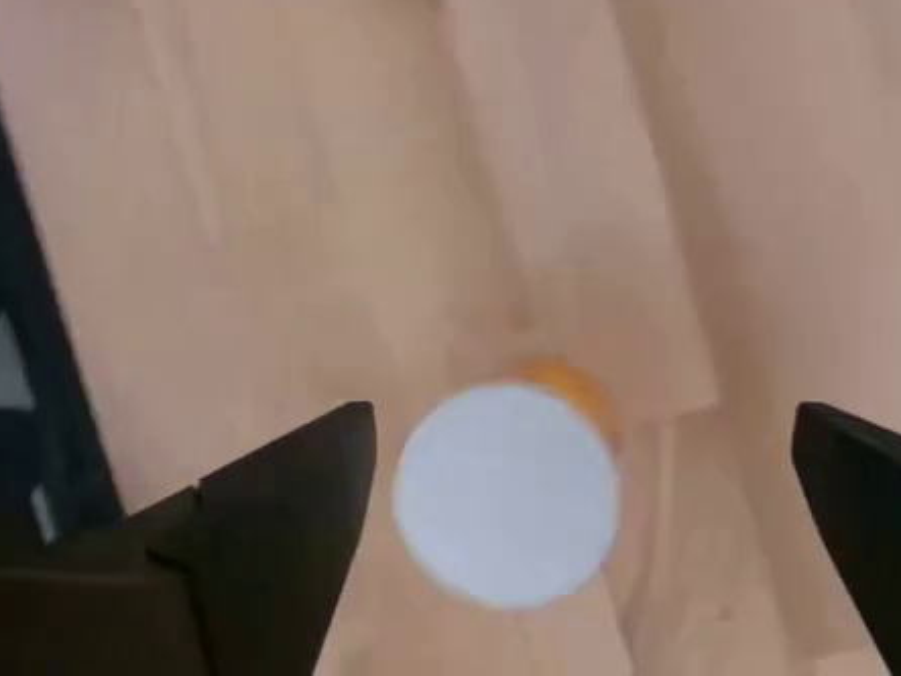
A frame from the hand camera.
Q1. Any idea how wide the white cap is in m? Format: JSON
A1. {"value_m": 0.044}

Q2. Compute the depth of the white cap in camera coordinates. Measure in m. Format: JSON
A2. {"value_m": 0.127}

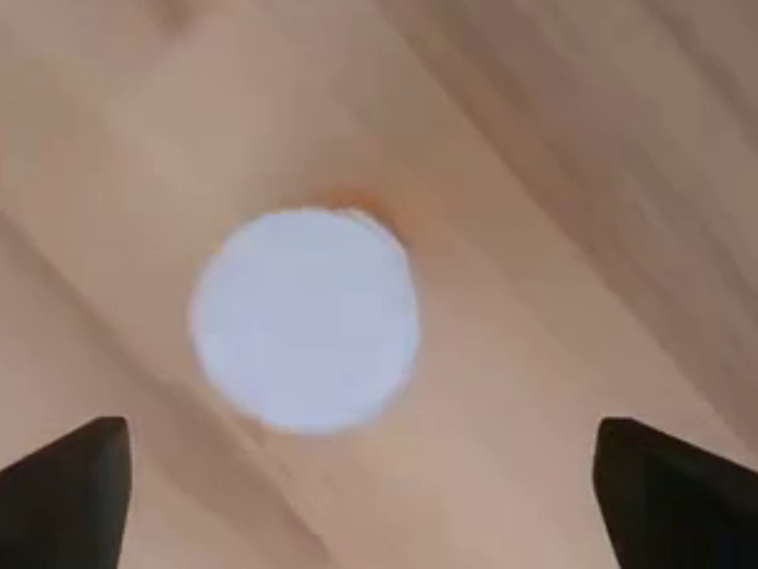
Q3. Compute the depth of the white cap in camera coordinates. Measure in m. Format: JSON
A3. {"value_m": 0.155}

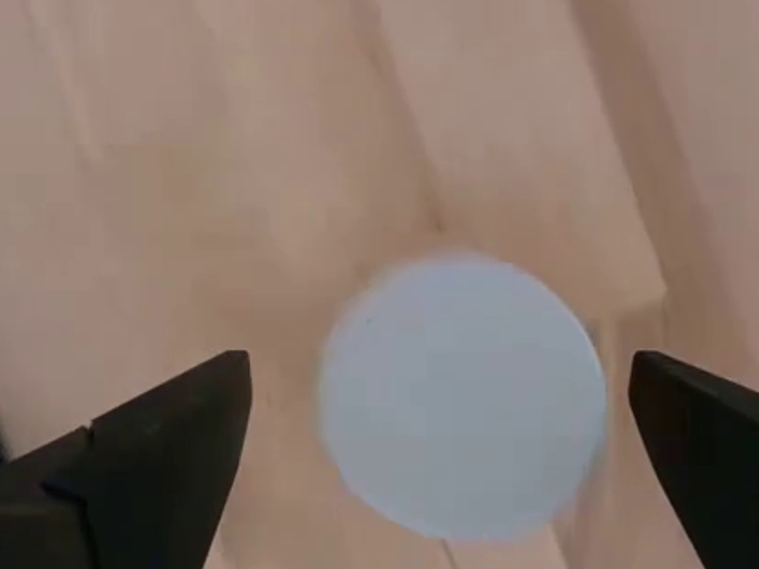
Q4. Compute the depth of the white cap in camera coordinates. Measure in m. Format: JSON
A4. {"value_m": 0.089}

